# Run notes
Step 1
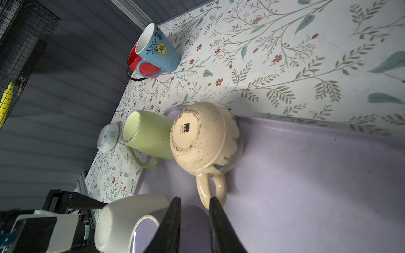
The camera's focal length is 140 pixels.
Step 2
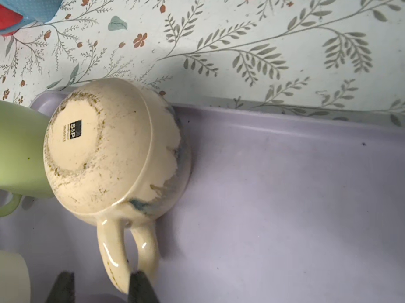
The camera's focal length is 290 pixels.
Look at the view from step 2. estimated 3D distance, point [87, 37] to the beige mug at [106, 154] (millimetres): 226
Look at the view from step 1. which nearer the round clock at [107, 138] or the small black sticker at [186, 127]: small black sticker
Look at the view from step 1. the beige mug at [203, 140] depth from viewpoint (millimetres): 161
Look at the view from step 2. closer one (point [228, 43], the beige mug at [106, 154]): beige mug at [106, 154]
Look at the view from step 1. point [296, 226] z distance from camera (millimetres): 154
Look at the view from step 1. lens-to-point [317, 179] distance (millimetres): 155
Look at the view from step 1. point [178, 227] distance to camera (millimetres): 76
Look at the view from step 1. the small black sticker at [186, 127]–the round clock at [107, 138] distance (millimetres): 443
